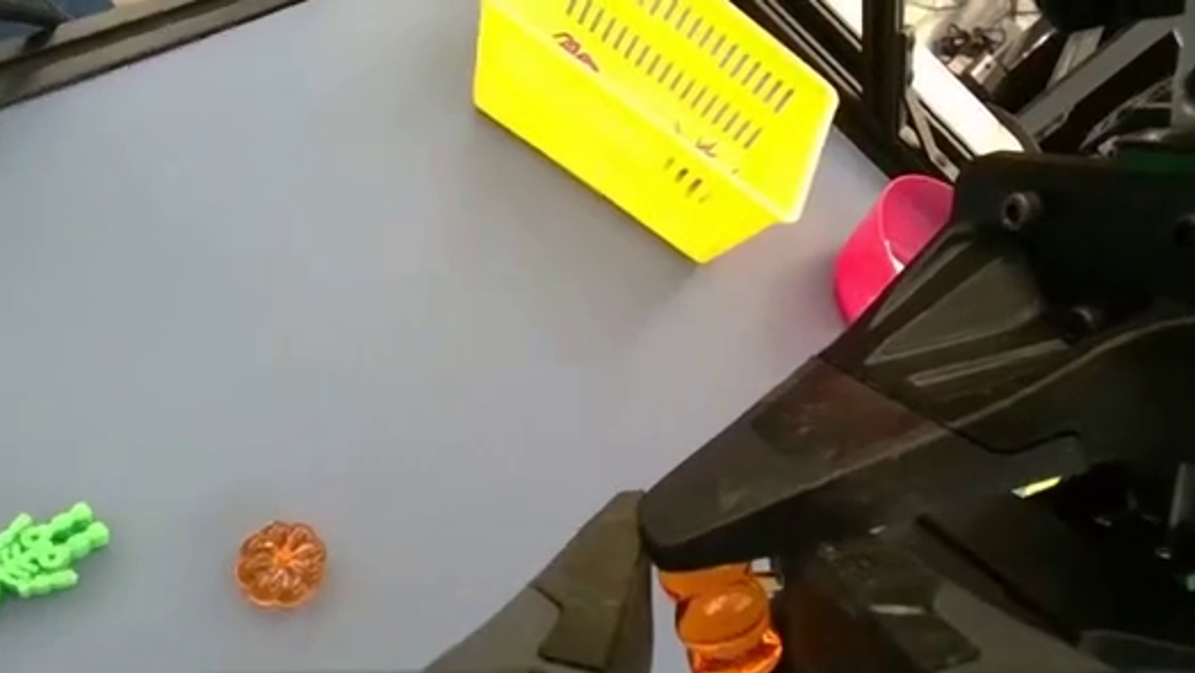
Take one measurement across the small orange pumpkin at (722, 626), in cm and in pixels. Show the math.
True span: about 1.2 cm
Edges: (678, 637), (771, 615)
Span in the image = sqrt((771 - 678)^2 + (637 - 615)^2) = 96 px
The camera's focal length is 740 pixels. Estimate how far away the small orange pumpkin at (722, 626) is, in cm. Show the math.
Distance from the camera = focal length * true span / span in the image = 740 * 1.2 / 96 = 9.2 cm
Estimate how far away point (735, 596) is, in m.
0.09
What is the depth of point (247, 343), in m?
0.23
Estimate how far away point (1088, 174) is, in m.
0.09
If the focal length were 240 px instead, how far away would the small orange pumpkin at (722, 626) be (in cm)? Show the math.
Distance from the camera = focal length * true span / span in the image = 240 * 1.2 / 96 = 3.0 cm
